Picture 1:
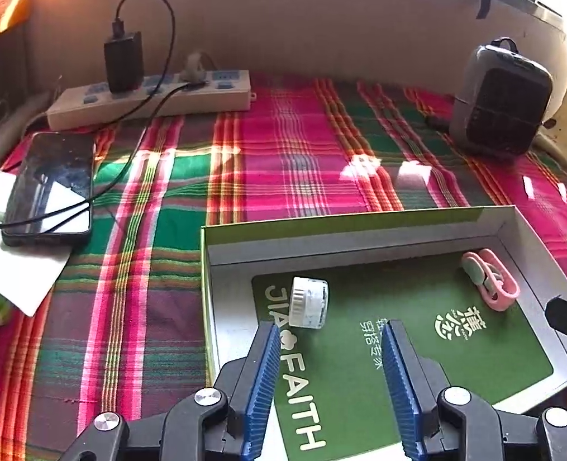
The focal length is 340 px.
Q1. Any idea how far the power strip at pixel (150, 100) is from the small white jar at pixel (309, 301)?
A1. ~300 mm

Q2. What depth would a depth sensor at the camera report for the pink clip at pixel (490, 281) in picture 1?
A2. Around 205 mm.

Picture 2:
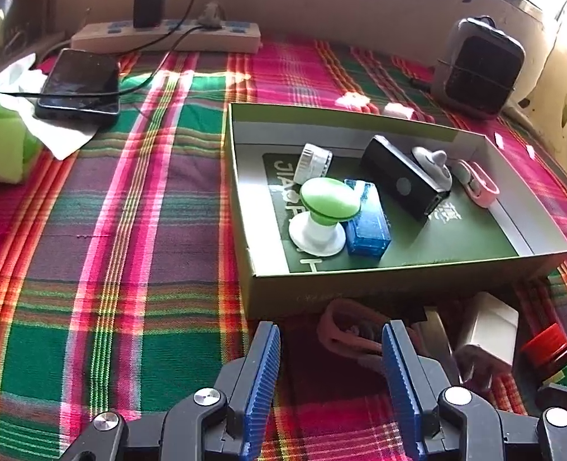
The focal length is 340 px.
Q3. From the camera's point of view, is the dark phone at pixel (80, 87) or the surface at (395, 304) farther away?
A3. The dark phone at pixel (80, 87) is more distant.

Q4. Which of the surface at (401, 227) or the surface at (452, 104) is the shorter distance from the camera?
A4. The surface at (401, 227) is closer.

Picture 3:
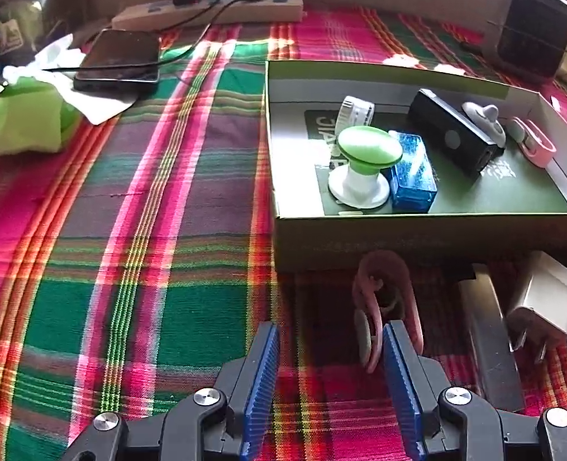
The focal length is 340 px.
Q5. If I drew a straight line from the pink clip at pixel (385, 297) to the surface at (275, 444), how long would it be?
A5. Close to 75 mm.

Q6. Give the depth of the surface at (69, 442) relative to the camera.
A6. About 100 mm from the camera.

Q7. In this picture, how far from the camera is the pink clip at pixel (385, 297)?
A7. 139 mm from the camera.

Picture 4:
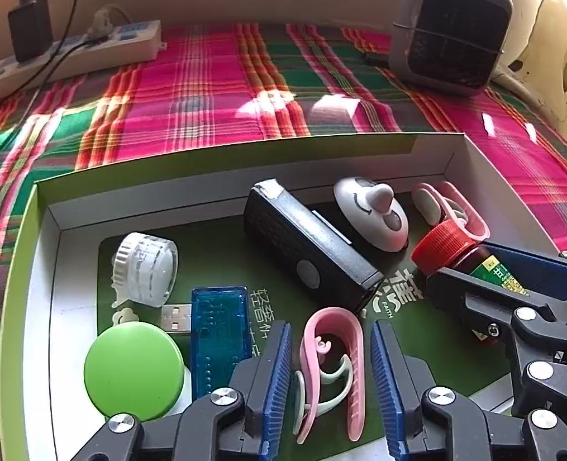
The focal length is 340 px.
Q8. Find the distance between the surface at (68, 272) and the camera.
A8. 142 mm or so.

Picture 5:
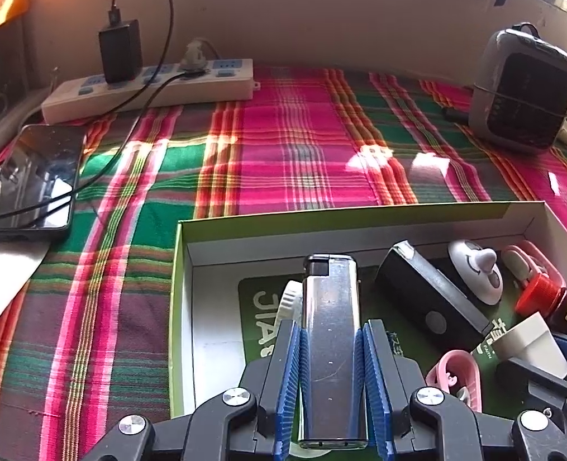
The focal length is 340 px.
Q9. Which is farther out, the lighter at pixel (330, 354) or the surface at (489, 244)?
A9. The surface at (489, 244), I'd say.

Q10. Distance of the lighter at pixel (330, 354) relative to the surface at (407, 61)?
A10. I'd say 467 mm.

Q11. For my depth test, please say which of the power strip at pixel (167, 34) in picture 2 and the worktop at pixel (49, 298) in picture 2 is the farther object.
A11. The power strip, I'd say.

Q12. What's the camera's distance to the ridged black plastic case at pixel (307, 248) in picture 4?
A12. Its depth is about 133 mm.

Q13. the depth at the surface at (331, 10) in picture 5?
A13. Approximately 391 mm.

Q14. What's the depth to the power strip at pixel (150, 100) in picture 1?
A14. It's 349 mm away.

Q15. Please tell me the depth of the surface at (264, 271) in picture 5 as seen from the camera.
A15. Somewhere near 189 mm.

